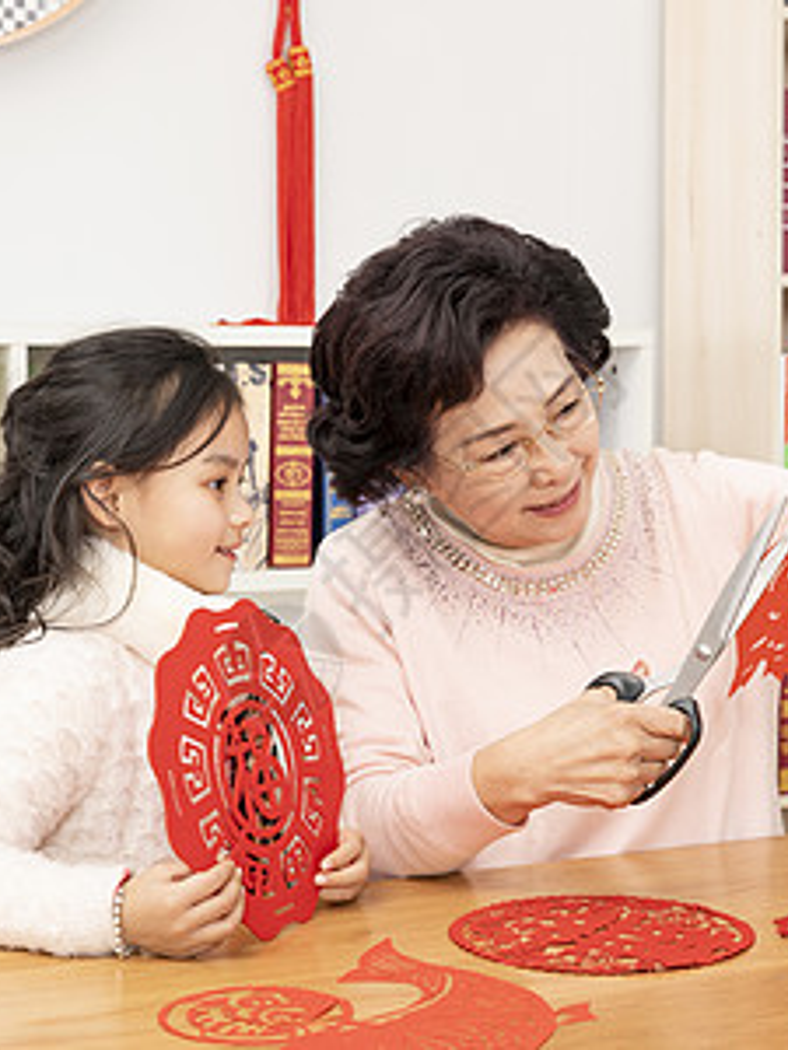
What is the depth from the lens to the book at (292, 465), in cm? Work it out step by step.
Edge pixels: (292, 361), (292, 568)
Physical size across the view ≈ 27.9 cm
Size in the image = 568 - 361 = 207 px
Focal length ≈ 1820 px
Distance = focal length · physical size / size in the image = 1820 · 27.9 / 207 = 245.3 cm
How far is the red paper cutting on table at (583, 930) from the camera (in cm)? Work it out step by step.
Edge pixels: (447, 934), (756, 936)
Physical size across the view ≈ 20.8 cm
Size in the image = √((756 - 447)² + (936 - 934)²) = 309 px
Distance = focal length · physical size / size in the image = 1820 · 20.8 / 309 = 122.5 cm
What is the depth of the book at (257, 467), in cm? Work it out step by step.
Edge pixels: (251, 362), (251, 571)
Physical size across the view ≈ 27.9 cm
Size in the image = 571 - 362 = 209 px
Distance = focal length · physical size / size in the image = 1820 · 27.9 / 209 = 243.0 cm
